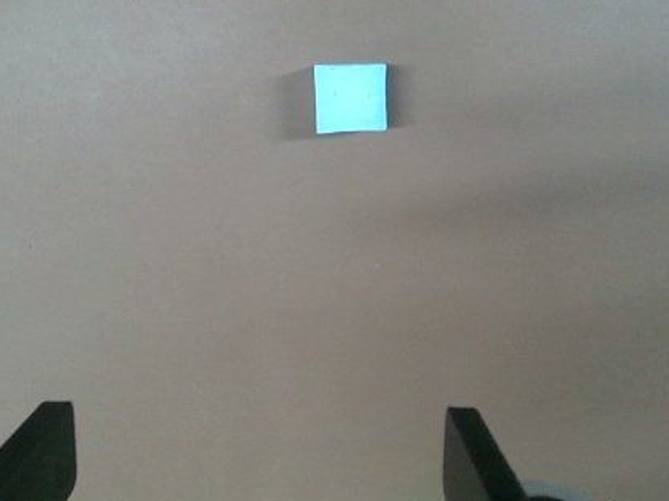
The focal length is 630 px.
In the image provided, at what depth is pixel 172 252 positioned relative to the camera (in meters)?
0.626

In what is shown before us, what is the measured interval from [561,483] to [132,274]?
0.514m

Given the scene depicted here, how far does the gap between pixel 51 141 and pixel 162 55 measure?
0.140 metres

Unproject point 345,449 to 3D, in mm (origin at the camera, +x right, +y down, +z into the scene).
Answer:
(11, 214, 695)

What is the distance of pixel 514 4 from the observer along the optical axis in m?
0.570

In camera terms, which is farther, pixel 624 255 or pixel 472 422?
pixel 624 255

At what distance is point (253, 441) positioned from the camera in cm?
69.0

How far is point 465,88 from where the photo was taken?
1.936ft

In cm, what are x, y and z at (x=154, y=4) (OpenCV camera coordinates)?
(-16.6, -22.8, 55.7)

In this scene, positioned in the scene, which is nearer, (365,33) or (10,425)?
(365,33)

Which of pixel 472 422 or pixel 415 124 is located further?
pixel 415 124

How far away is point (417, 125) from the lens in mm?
599

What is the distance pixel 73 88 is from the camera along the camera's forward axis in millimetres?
577

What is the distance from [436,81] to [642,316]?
1.057 feet

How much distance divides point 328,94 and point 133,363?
0.347 meters

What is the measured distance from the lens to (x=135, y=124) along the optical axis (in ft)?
1.930

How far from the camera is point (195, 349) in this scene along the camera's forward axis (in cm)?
65.7

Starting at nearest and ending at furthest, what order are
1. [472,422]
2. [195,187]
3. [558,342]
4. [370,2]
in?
[472,422]
[370,2]
[195,187]
[558,342]

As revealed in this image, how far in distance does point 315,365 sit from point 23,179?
0.350 metres

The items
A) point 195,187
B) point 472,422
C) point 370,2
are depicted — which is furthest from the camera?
point 195,187

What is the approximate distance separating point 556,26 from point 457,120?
0.123 metres

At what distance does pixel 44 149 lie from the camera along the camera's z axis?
0.592m

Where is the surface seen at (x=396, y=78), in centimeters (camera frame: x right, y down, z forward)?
(5.8, -16.2, 58.5)
